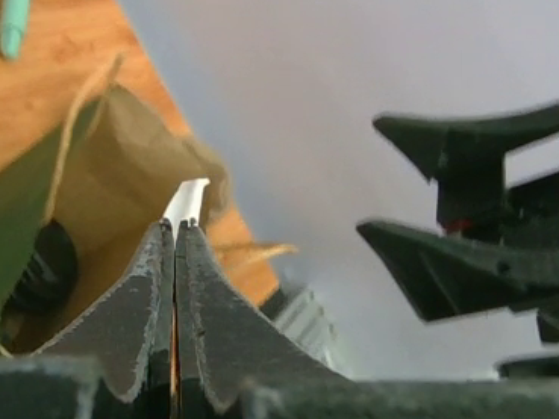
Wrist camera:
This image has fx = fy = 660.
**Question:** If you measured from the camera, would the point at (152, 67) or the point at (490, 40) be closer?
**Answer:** the point at (490, 40)

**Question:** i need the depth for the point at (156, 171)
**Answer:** approx. 19.6 inches

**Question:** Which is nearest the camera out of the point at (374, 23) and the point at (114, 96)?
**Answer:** the point at (114, 96)

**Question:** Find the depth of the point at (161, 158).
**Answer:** approx. 19.3 inches

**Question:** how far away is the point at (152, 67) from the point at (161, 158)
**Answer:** approx. 20.2 inches

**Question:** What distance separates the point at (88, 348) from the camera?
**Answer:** approx. 3.1 inches

